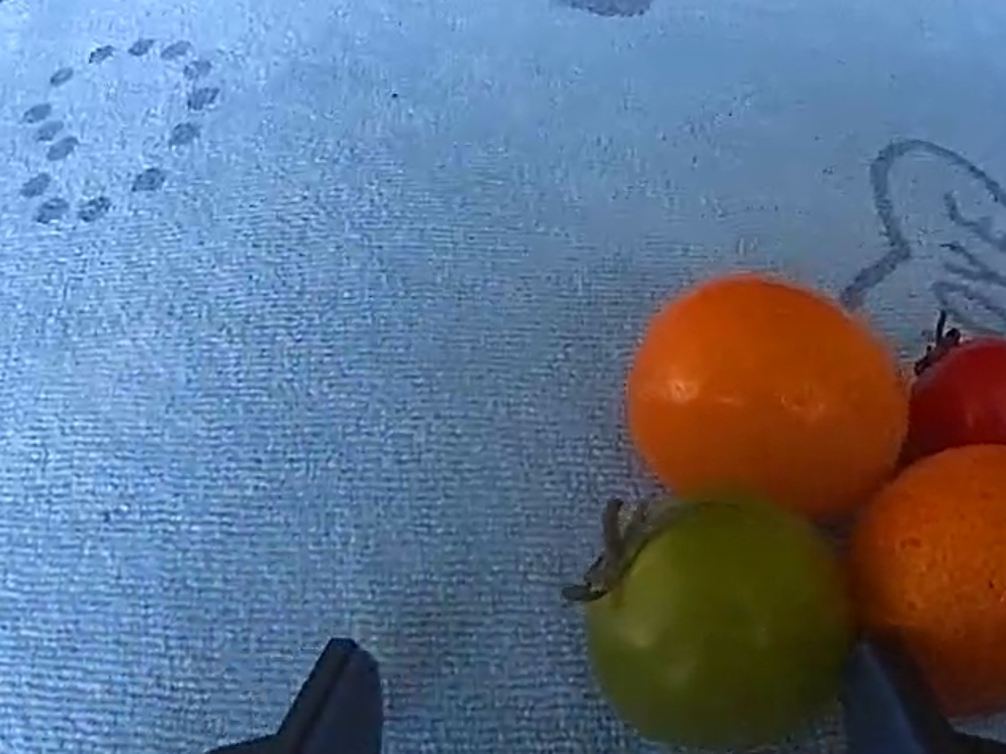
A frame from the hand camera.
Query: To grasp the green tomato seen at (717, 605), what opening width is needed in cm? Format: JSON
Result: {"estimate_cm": 3.3}
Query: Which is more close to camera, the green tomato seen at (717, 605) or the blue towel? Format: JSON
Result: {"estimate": "green tomato"}
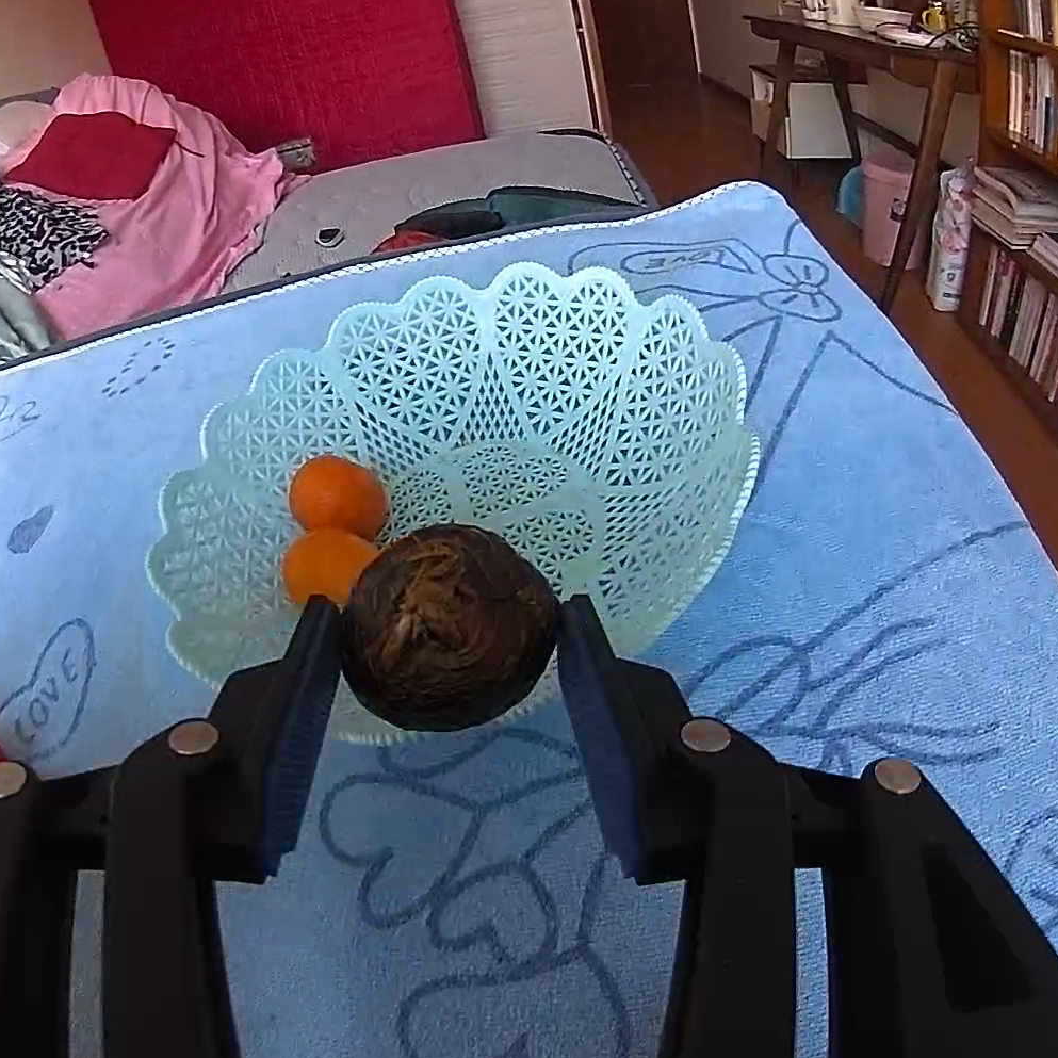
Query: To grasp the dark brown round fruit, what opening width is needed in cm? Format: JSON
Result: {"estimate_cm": 3.9}
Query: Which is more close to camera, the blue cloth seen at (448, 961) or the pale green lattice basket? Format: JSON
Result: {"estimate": "blue cloth"}
